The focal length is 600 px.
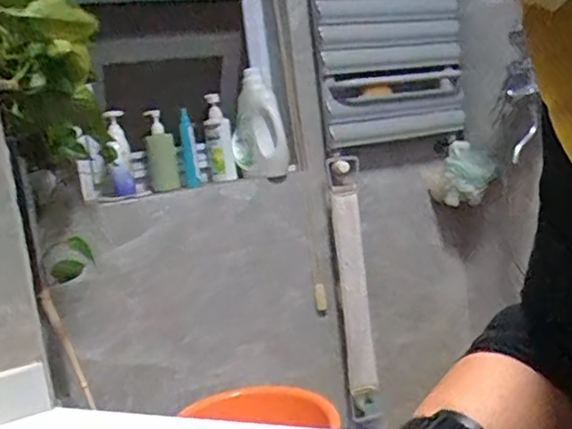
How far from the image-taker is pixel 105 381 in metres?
1.41

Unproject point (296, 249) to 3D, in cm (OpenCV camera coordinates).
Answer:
(2.8, 9.5, 161.8)

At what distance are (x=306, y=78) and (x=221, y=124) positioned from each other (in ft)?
0.85

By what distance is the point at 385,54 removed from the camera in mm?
1602

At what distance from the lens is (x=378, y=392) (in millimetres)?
1669

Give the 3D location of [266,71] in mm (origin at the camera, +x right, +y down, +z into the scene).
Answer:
(-53, -390, 1641)

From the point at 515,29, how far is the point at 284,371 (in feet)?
3.44

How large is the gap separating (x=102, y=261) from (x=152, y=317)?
20.4 centimetres

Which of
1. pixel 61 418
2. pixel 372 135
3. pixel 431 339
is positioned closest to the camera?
pixel 61 418

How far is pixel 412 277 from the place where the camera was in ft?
5.75

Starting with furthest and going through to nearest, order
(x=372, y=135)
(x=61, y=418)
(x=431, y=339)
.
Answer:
(x=431, y=339) > (x=372, y=135) > (x=61, y=418)

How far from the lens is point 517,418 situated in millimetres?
327

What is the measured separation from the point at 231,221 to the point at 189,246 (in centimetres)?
12.2

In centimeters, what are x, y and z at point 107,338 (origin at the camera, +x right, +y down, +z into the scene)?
(-42.2, 29.3, 142.2)

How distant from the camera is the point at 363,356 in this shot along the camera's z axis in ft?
5.45

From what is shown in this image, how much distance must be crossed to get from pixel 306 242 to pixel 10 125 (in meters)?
0.88

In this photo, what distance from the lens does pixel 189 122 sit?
1.56 m

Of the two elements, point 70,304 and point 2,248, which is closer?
point 2,248

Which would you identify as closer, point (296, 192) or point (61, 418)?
point (61, 418)

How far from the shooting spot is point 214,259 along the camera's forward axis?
1.52m

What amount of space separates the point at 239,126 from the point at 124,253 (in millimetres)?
444

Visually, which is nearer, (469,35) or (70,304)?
(70,304)

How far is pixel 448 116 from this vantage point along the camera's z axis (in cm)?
168.6
